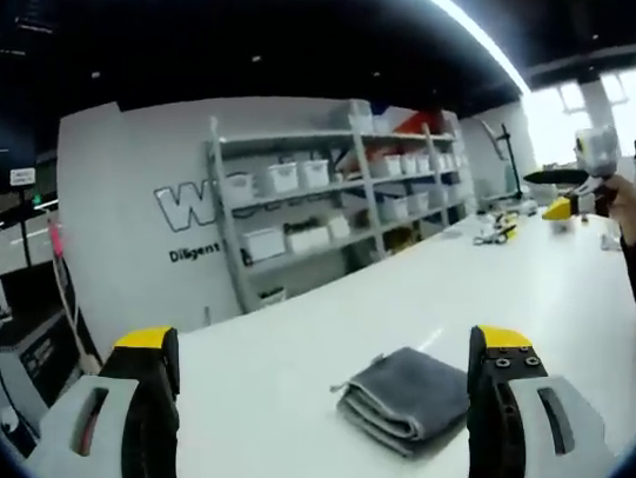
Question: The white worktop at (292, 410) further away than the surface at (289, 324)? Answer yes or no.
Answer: No.

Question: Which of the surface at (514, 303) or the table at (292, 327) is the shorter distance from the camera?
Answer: surface at (514, 303)

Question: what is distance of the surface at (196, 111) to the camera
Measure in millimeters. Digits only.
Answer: 2316

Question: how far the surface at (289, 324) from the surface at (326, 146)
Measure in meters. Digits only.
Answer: 2.663

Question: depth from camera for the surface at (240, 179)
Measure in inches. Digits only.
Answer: 84.7

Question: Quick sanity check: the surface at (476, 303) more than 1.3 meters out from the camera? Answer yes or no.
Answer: No.

